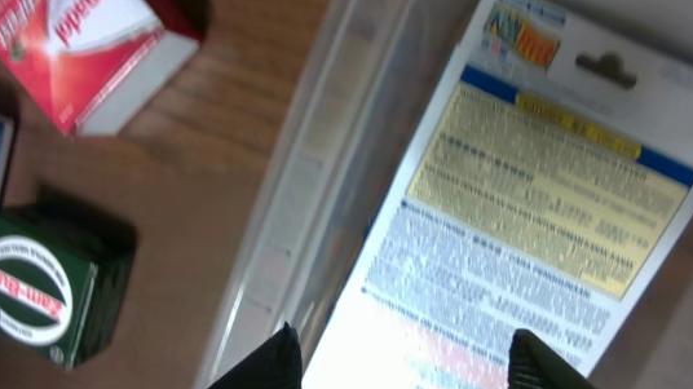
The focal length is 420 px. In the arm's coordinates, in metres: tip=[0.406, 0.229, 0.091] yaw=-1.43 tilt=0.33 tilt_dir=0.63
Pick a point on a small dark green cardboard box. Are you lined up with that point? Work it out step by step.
Small dark green cardboard box: pixel (62, 266)
Going straight down, the gripper lands at: (433, 275)
Offset right in the image ~ -0.178 m
Offset up in the image ~ -0.008 m (measured parallel to the ground, though from here the point appears above the landing spot)
Image right, in the arm's axes = (cos(yaw), sin(yaw)) = (cos(-1.43), sin(-1.43)) = (0.140, -0.990)
Image up, in the arm's axes = (-sin(yaw), cos(yaw)) = (0.990, 0.140)
Move = offset right * image right + offset up * image up = -0.178 * (0.140, -0.990) + (-0.008) * (0.990, 0.140) = (-0.033, 0.175) m
Target = tip + move = (0.406, 0.229) + (-0.033, 0.175) = (0.373, 0.404) m
Length of the move = sqrt((-0.033)**2 + 0.175**2) = 0.178 m
Lined up (within 0.02 m)? 0.178 >= 0.02, so no
